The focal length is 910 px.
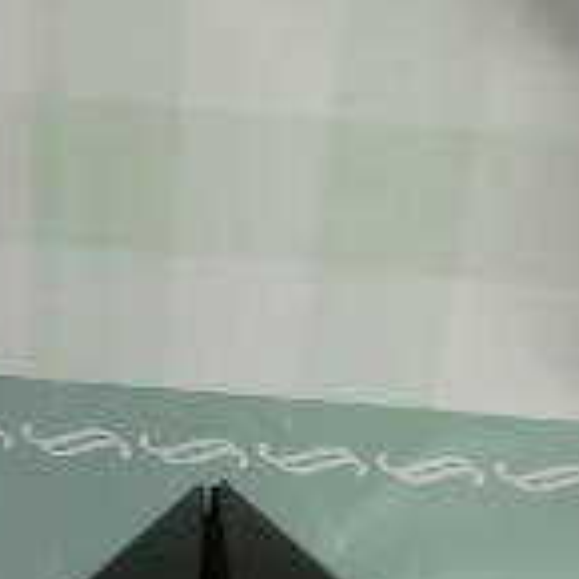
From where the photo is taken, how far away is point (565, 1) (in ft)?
0.865

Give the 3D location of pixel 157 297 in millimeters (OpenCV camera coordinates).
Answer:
(-40, 2, 274)

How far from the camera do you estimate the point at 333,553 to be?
11.85 inches

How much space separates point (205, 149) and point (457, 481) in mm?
133

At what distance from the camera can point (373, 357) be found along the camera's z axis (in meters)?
0.284

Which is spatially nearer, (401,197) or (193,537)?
(193,537)

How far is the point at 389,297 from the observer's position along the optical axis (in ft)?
0.917

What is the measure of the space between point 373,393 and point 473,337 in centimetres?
3.4

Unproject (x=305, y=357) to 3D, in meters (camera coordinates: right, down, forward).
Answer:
(0.005, 0.021, 0.282)

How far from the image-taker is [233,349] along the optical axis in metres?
0.280

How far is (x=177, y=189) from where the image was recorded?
0.266 m

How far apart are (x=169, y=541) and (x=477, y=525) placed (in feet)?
0.558

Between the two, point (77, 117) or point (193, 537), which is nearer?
point (193, 537)

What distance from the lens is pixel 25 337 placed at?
0.274 m

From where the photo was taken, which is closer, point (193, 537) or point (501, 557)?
point (193, 537)

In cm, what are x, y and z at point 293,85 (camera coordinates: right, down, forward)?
(0.1, -5.7, 26.2)

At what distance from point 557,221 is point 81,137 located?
14.0cm

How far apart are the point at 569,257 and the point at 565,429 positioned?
5.6cm

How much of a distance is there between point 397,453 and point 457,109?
107mm

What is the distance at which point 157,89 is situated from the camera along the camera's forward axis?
25.9 cm

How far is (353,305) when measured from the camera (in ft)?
0.916
